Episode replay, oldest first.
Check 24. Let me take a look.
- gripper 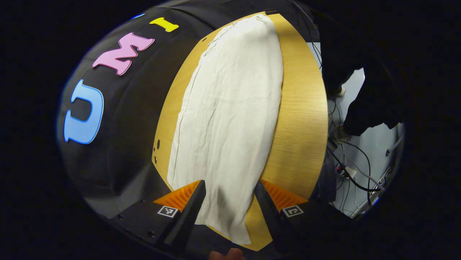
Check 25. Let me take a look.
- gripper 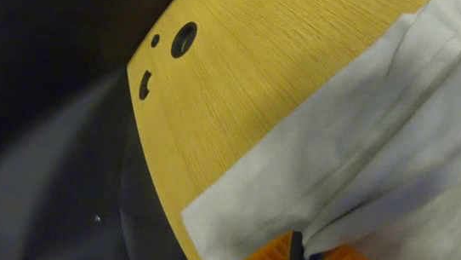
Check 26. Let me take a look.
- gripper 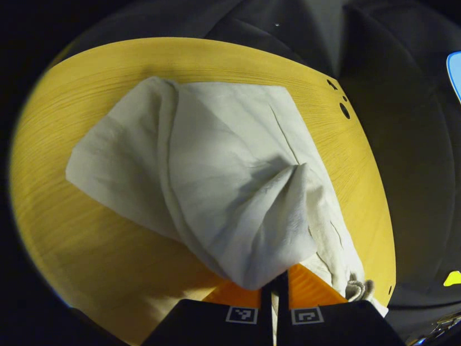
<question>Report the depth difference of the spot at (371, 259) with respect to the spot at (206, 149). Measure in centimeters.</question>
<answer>12.0</answer>
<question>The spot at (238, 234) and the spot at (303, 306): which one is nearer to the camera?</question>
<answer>spot at (303, 306)</answer>
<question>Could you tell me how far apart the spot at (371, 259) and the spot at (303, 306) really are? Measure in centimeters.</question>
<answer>38.3</answer>
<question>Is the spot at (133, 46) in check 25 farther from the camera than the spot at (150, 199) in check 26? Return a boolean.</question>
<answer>True</answer>
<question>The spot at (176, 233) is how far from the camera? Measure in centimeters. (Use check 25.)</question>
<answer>26.4</answer>
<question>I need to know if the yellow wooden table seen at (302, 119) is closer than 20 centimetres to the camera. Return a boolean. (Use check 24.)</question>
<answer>True</answer>
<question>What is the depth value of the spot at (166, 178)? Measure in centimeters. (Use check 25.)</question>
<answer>29.7</answer>
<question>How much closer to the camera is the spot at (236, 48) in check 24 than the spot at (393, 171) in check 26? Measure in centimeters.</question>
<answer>15.3</answer>
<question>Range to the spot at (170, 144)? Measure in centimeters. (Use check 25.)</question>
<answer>30.4</answer>
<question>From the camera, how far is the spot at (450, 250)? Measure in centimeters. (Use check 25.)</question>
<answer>8.8</answer>
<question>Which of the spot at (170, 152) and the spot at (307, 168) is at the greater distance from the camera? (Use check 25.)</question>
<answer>spot at (170, 152)</answer>
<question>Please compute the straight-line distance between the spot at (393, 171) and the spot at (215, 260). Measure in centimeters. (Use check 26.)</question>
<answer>60.7</answer>
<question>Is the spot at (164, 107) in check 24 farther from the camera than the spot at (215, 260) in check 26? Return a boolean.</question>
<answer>True</answer>
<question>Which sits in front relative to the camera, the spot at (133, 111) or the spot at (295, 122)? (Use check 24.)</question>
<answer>spot at (295, 122)</answer>
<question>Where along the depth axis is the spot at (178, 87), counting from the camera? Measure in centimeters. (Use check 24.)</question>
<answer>48.3</answer>
